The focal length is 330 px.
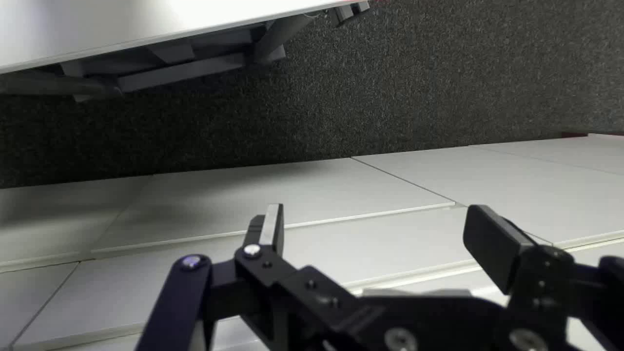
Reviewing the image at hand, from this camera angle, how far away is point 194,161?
3.686 ft

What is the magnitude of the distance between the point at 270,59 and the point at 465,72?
0.802 m

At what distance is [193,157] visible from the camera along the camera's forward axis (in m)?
1.120

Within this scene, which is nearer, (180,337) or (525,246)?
(180,337)

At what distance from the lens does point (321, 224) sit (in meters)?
0.539

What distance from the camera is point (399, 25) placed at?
121.7 centimetres

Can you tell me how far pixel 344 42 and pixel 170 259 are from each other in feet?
3.236

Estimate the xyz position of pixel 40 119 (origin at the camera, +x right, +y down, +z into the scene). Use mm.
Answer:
(-791, -166, 990)

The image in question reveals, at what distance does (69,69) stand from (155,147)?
30.6cm

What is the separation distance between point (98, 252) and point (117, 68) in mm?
677

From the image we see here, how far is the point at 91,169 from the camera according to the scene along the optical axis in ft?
3.443

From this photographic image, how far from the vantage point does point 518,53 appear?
1.377m

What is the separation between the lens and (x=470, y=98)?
135.9 cm

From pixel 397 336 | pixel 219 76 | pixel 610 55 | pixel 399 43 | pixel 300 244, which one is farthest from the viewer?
pixel 610 55

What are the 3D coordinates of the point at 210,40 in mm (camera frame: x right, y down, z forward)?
(-284, -397, 983)

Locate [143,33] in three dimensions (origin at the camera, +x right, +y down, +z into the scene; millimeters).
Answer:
(-173, -149, 352)

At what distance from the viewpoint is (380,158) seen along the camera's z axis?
1063 mm

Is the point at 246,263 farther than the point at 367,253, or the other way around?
the point at 367,253

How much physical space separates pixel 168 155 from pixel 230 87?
305 millimetres

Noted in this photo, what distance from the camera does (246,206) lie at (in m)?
0.641

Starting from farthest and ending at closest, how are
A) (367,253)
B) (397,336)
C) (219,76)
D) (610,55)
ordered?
(610,55) > (219,76) > (367,253) > (397,336)

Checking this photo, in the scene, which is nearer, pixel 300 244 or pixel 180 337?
pixel 180 337

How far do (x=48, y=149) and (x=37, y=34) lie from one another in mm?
861
